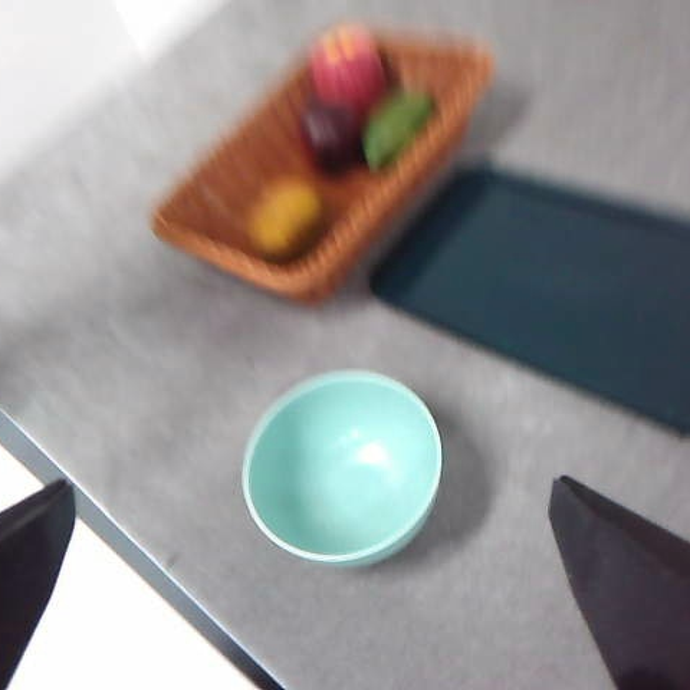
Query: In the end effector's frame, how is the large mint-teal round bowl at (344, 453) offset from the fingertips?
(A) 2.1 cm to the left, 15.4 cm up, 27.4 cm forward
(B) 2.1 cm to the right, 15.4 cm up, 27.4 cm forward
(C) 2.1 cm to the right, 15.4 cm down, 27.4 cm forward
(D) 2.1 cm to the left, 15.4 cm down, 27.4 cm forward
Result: (C) 2.1 cm to the right, 15.4 cm down, 27.4 cm forward
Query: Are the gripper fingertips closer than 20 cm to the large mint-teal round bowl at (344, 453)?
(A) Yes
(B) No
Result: (B) No
